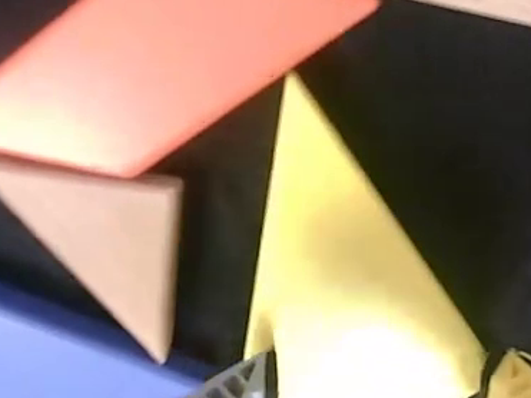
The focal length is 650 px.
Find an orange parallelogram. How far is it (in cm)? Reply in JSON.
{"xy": [146, 63], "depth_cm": 10.7}
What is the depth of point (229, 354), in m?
0.133
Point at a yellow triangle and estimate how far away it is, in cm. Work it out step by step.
Position in the image: (348, 298)
Endpoints: (254, 300), (460, 312)
Size in pixels = √((460 − 254)² + (312 − 300)²) = 206 px
Real size ≈ 3.9 cm
Depth = focal length × real size / size in pixels = 650 × 3.9 / 206 = 12.3 cm
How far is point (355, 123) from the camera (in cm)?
11.2
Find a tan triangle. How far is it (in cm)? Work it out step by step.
Position in the image: (98, 235)
Endpoints: (62, 263), (152, 176)
Size in pixels = √((152 − 62)² + (263 − 176)²) = 125 px
Real size ≈ 2.4 cm
Depth = focal length × real size / size in pixels = 650 × 2.4 / 125 = 12.5 cm
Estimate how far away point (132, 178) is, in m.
0.117
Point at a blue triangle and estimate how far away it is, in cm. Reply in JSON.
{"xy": [6, 355], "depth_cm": 12.9}
